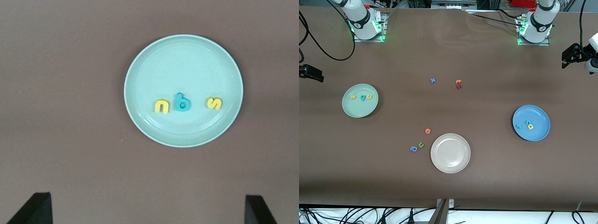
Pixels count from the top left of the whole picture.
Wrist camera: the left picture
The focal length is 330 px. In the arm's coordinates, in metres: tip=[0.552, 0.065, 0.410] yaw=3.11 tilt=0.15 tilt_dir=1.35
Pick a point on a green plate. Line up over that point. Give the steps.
Green plate: at (180, 58)
Going straight down, the gripper lands at: (171, 53)
Gap right in the picture ≈ 0.014 m
Gap up in the picture ≈ -0.009 m
Picture right, in the arm's axes = (cos(yaw), sin(yaw)) = (cos(3.11), sin(3.11)) = (-1.000, 0.032)
Picture up, in the arm's axes = (-sin(yaw), cos(yaw)) = (-0.032, -1.000)
Move = gap right × picture right + gap up × picture up = 0.014 × (-1.000, 0.032) + (-0.009) × (-0.032, -1.000) = (-0.014, 0.009) m
Target = tip + move = (0.552, 0.065) + (-0.014, 0.009) = (0.538, 0.074) m
Length of the move = √((-0.014)² + 0.009²) = 0.017 m
Lined up before moving (within 0.02 m)? 0.017 < 0.02, so yes
